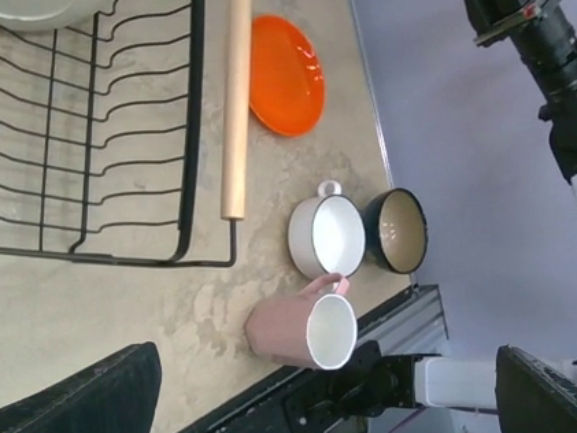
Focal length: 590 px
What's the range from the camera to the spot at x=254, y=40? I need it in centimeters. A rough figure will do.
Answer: 75cm
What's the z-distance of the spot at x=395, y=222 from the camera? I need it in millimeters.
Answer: 828mm
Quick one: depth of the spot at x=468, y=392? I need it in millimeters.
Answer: 627mm
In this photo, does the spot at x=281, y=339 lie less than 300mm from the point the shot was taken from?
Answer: no
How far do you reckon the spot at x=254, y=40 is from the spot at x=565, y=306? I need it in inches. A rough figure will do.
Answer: 23in
